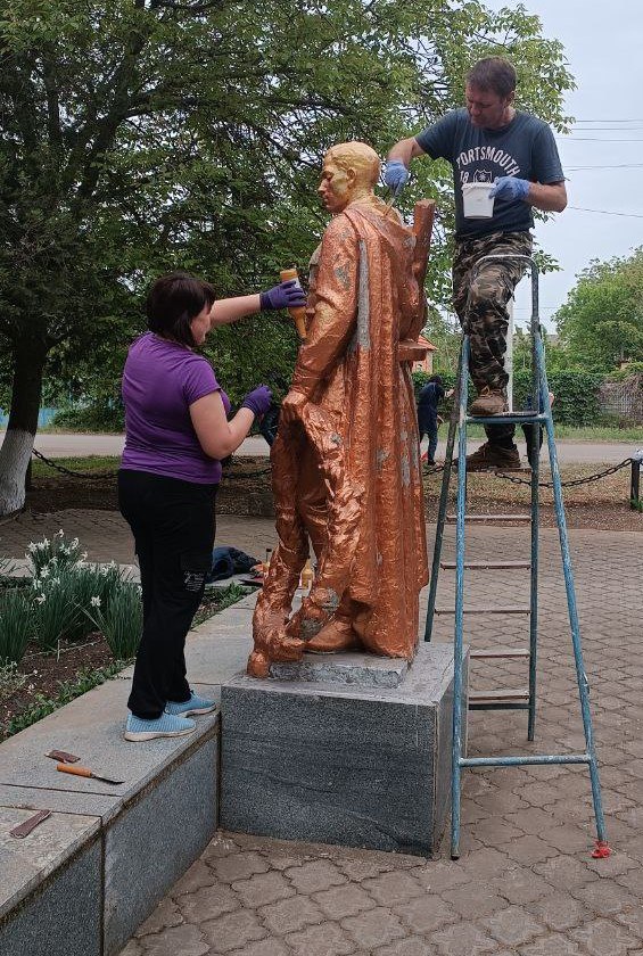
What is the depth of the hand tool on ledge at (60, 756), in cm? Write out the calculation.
Edges: (47, 752), (79, 761)
Real size ≈ 10.5 cm
Size in the image = √((79 - 47)² + (761 - 752)²) = 33 px
Focal length ≈ 960 px
Depth = focal length × real size / size in the image = 960 × 10.5 / 33 = 305.5 cm
